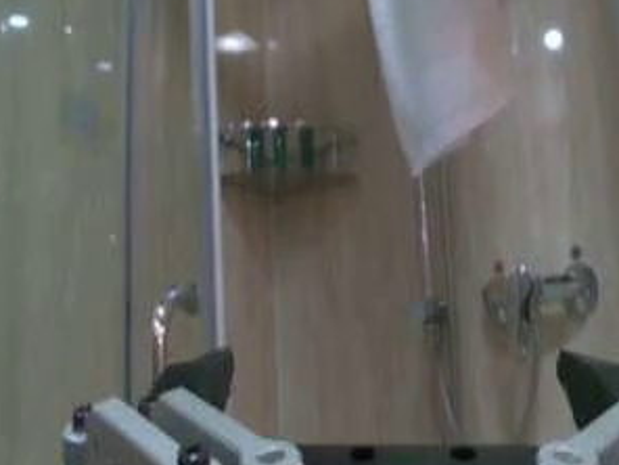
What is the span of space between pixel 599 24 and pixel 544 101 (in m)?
0.140

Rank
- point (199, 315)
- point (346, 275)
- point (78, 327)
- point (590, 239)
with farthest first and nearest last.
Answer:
point (346, 275) → point (590, 239) → point (78, 327) → point (199, 315)

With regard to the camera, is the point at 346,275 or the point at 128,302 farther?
the point at 346,275

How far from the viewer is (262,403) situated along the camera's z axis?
1.428m

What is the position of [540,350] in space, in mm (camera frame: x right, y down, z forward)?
(407, 154, 1191)

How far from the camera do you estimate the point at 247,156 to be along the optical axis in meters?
1.435

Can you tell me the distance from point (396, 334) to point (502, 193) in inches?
11.40

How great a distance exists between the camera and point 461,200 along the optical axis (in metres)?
1.291

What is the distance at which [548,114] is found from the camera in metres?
1.217

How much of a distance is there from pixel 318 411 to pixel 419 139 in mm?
904

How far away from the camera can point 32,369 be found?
76.1cm

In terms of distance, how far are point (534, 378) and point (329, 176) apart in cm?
51.0

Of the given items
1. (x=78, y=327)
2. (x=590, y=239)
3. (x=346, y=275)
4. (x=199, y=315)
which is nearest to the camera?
(x=199, y=315)

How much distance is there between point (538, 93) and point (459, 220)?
23.2cm

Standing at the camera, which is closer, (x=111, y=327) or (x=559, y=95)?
(x=111, y=327)

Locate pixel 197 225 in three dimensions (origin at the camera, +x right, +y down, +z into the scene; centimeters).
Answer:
(-9.6, -0.6, 61.2)

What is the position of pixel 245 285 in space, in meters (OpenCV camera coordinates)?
(-0.124, 0.077, 1.410)

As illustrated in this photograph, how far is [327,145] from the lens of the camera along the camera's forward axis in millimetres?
1432

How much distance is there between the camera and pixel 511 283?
4.038ft

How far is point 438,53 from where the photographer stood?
549mm

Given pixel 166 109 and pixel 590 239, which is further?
pixel 590 239

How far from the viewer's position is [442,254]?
1.304m

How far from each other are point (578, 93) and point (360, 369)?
1.884 ft
